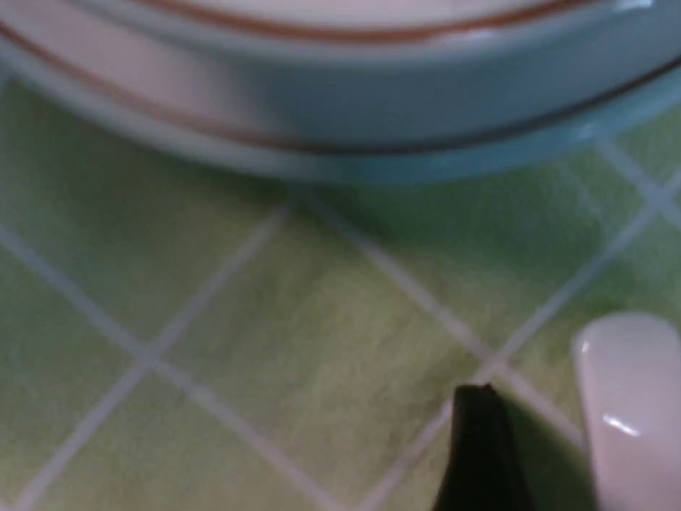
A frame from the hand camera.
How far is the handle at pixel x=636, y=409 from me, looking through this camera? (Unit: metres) ~0.105 metres
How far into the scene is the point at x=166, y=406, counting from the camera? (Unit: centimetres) ~11.9 centimetres
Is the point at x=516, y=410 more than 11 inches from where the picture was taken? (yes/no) No
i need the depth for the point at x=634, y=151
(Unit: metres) ~0.108 metres
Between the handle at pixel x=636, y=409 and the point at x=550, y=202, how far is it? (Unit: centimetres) ~3.7 centimetres
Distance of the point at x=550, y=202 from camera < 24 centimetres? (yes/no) Yes
